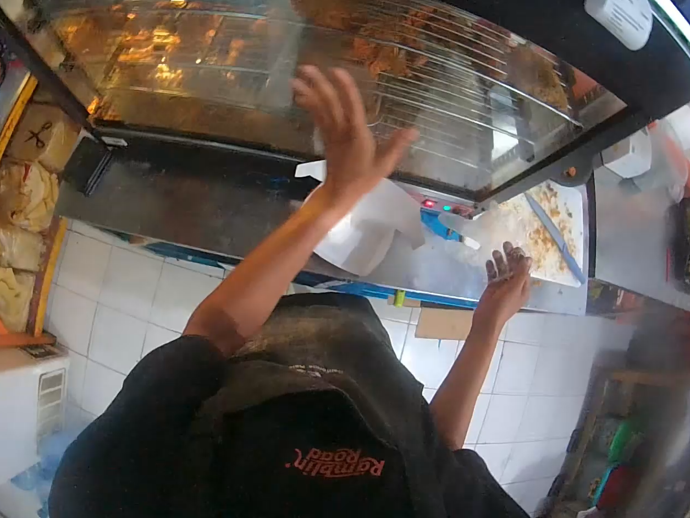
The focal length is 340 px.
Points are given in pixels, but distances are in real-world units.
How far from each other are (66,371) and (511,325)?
234.1cm

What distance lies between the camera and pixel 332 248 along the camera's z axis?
0.70 meters

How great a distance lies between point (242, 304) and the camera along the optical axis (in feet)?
1.31

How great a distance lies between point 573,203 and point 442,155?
21.90 inches

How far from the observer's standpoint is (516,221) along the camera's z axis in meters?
0.55

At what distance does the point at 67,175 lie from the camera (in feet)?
2.22

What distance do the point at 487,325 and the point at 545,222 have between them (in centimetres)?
51.0

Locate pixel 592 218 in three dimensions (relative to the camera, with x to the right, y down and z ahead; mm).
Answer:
(818, -109, 888)

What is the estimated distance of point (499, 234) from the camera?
0.54m

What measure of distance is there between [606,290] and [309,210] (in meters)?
2.23

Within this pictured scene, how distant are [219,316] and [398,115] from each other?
0.51 metres

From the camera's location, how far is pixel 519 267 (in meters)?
0.49

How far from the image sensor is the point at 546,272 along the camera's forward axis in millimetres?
802

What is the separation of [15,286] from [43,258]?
234 mm

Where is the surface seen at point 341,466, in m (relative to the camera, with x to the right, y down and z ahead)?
(0.002, 0.160, 0.226)

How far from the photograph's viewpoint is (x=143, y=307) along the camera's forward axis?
137.7 cm

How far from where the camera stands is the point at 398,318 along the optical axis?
5.407ft

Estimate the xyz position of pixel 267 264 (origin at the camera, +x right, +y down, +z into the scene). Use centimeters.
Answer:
(-9.5, 0.7, 40.9)
